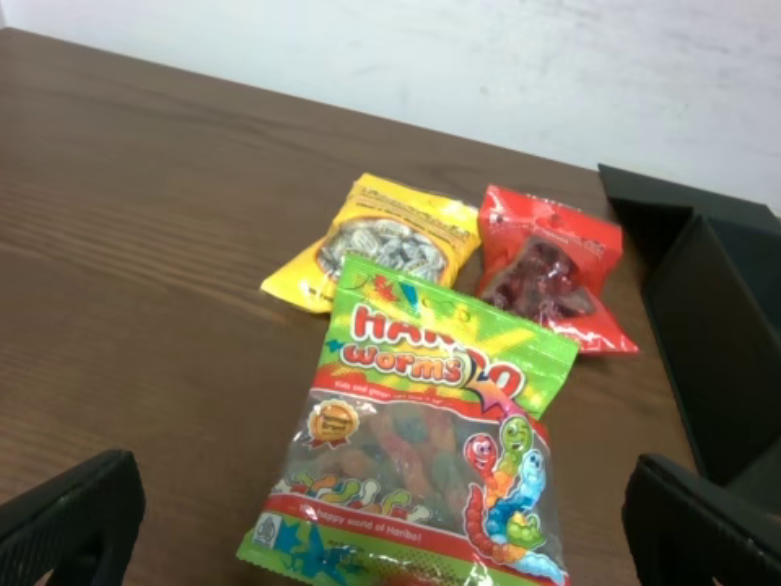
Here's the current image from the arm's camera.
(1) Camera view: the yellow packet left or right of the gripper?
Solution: right
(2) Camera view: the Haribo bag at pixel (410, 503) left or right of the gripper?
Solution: right
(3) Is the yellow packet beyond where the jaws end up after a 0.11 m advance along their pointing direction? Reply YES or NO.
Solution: YES
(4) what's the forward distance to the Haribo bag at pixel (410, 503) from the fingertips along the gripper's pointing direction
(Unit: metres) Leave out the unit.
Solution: 0.097
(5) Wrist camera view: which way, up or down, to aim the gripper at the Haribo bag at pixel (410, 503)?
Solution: down
